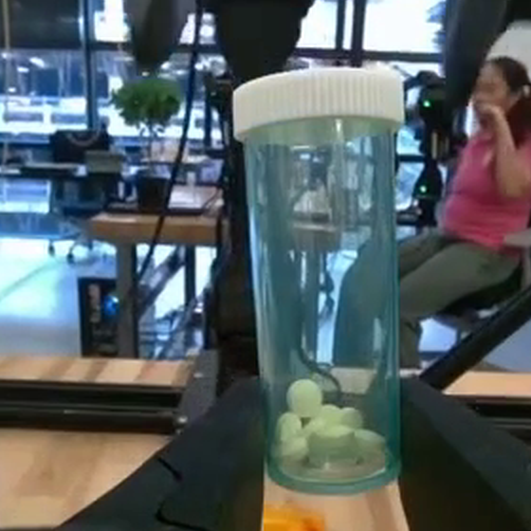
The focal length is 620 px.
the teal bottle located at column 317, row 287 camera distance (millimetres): 99
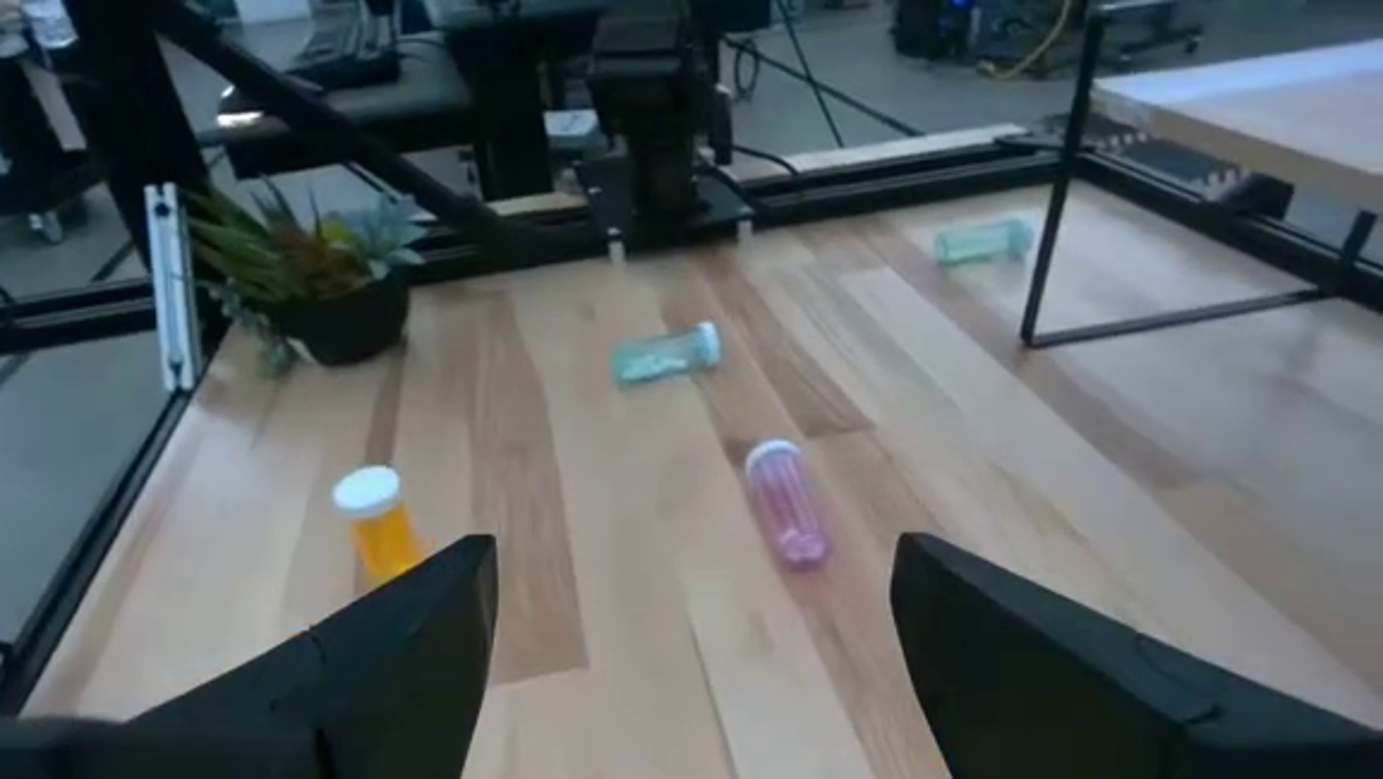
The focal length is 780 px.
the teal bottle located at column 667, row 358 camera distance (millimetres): 476
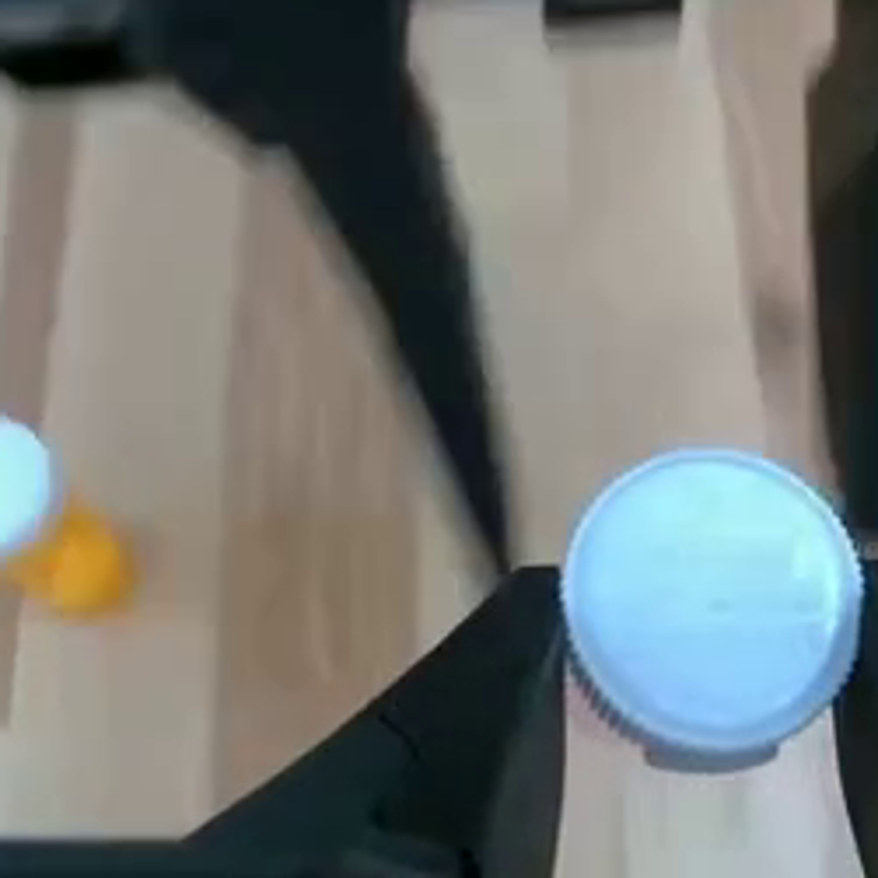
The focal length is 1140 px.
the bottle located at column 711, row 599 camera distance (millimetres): 96
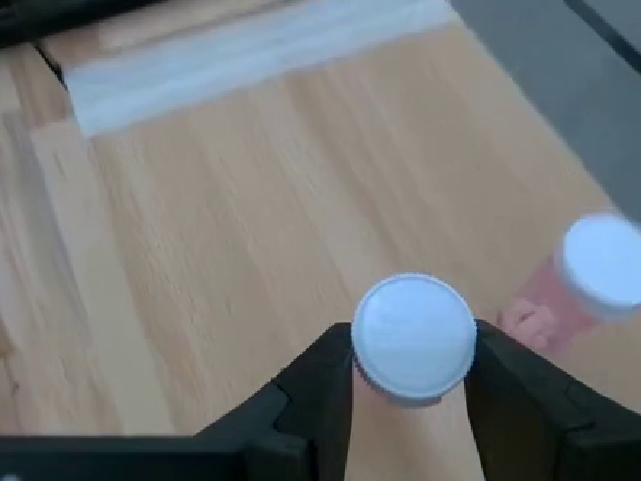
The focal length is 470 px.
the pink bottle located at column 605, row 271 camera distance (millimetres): 121
